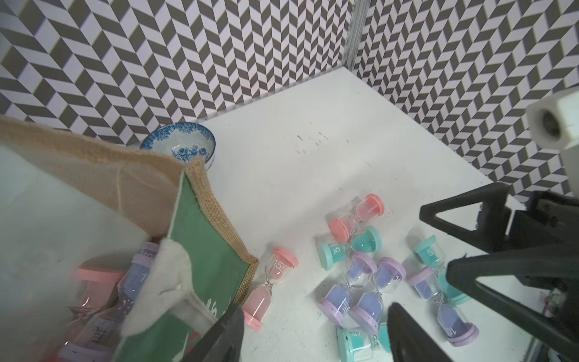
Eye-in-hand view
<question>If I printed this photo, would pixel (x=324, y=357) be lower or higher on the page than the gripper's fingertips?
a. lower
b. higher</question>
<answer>a. lower</answer>
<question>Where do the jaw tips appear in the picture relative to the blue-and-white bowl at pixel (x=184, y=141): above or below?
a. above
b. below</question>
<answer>b. below</answer>
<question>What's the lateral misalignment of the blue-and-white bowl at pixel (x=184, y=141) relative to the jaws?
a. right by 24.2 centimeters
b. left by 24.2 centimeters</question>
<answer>b. left by 24.2 centimeters</answer>
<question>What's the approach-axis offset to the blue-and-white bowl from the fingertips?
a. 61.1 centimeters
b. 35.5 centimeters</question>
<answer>b. 35.5 centimeters</answer>
